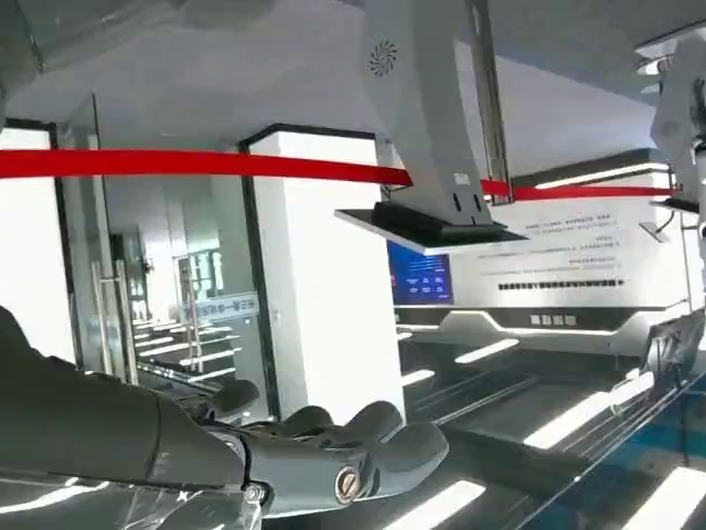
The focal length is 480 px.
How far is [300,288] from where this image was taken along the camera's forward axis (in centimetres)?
344.8

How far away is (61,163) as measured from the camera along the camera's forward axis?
2.582 feet

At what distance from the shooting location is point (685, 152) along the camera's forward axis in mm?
2895

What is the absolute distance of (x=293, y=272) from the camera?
11.224 feet

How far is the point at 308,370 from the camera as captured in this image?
3.465m

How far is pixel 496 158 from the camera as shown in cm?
174.7
